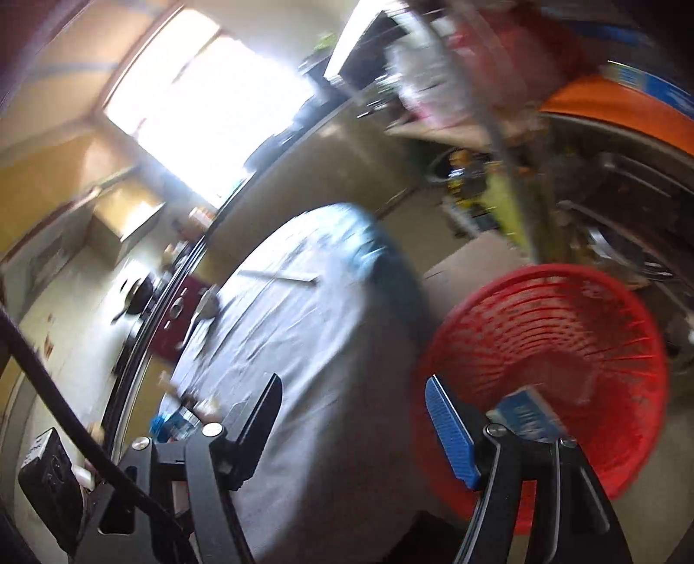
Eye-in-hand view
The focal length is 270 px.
Measured from the camera, the spot at pixel (217, 138) sits behind the spot at pixel (350, 119) by 16.6 inches.
Measured from the camera, the spot at pixel (315, 279) sits behind the spot at pixel (545, 328) by 5.5 inches.
Measured point to point, the spot at pixel (350, 119) and the spot at pixel (542, 236) are 50.5 inches apart.
